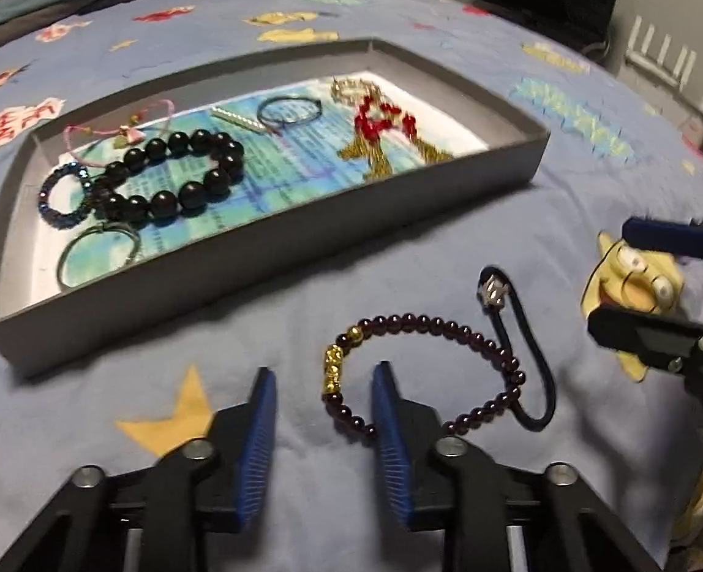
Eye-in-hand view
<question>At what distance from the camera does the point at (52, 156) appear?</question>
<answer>The camera is 19.8 cm from the point at (52, 156).</answer>
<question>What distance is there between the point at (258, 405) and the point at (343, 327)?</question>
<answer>Somewhere around 5.0 cm.</answer>
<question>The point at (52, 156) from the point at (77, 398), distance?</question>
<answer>Around 20.2 cm, point to point.</answer>
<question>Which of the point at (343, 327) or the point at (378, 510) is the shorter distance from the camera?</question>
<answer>The point at (378, 510) is in front.</answer>
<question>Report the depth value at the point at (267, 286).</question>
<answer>Roughly 14.5 cm from the viewpoint.</answer>
